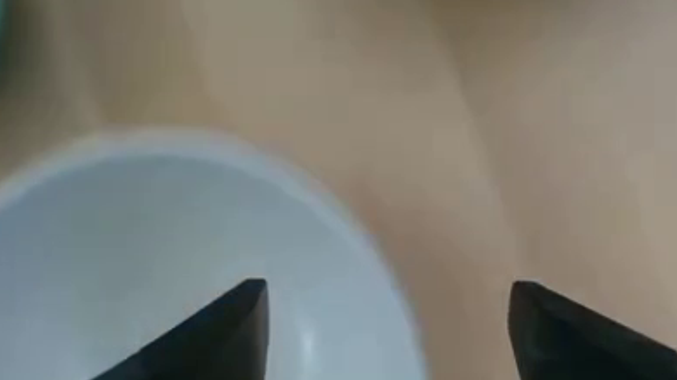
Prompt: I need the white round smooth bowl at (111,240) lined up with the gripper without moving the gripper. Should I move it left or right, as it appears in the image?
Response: right

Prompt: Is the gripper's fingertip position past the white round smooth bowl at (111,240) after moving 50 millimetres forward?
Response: No

